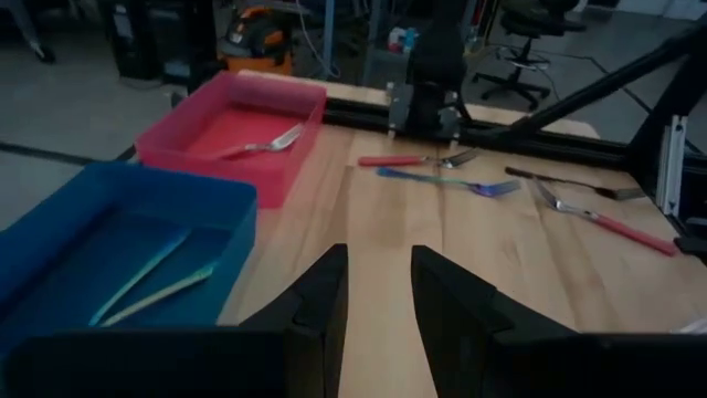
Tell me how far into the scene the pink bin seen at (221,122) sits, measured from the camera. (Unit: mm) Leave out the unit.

593

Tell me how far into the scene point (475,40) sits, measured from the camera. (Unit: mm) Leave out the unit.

3417

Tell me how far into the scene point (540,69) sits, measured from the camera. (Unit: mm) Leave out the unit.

3090

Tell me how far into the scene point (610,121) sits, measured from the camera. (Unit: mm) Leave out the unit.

2651

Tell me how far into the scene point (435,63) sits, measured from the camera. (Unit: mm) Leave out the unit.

534

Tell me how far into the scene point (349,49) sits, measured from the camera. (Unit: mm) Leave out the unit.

3278

